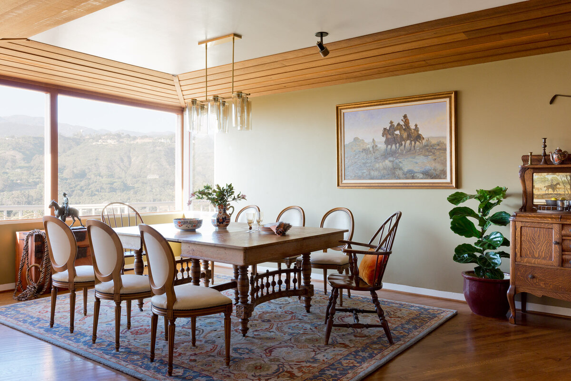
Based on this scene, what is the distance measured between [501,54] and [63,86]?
203 inches

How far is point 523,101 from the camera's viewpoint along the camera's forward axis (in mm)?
4332

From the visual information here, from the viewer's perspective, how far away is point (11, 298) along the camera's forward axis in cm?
472

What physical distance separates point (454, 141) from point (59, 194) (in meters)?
4.92

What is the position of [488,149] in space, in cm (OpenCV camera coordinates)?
(212, -43, 453)

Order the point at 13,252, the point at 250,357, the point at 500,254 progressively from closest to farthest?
the point at 250,357, the point at 500,254, the point at 13,252

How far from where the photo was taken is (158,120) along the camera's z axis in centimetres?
698

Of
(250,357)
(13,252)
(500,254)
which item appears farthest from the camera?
(13,252)

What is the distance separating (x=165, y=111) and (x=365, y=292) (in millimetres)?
4250

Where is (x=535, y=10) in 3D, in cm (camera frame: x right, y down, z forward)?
(198, -143, 344)

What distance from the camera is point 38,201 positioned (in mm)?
5410

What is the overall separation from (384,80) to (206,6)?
2.46m

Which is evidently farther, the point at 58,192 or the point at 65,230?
the point at 58,192

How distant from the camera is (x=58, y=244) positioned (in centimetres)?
365

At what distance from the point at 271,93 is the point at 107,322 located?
3.70 meters

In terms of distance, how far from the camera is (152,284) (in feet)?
9.82

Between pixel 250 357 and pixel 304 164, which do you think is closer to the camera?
pixel 250 357

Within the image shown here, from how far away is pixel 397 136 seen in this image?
16.7 ft

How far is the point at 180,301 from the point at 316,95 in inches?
146

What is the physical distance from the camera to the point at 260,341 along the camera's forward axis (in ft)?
11.2

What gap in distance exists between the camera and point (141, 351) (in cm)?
320

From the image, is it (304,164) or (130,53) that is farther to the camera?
(304,164)

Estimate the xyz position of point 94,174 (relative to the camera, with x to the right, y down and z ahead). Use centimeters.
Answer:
(-273, -23, 619)
